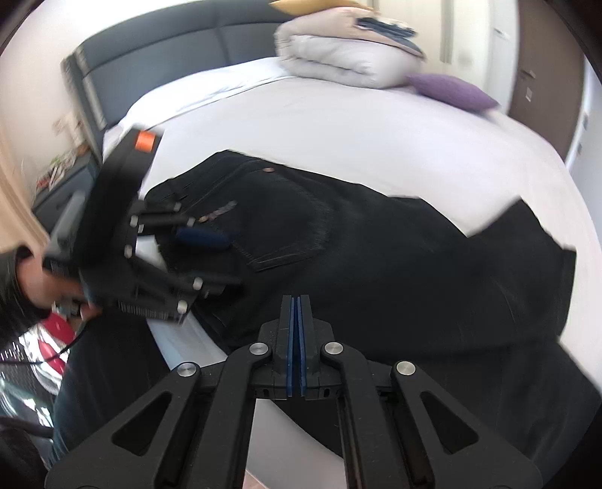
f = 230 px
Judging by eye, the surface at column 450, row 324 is 150 mm from the camera.
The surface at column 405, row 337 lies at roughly 153 mm from the camera.
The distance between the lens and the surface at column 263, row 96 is 709 mm.
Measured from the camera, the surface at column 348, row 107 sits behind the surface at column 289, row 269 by 350 mm.
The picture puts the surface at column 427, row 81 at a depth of 667 mm.
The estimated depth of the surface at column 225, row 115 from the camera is 599 mm.
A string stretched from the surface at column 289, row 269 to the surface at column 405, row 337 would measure 113 mm.
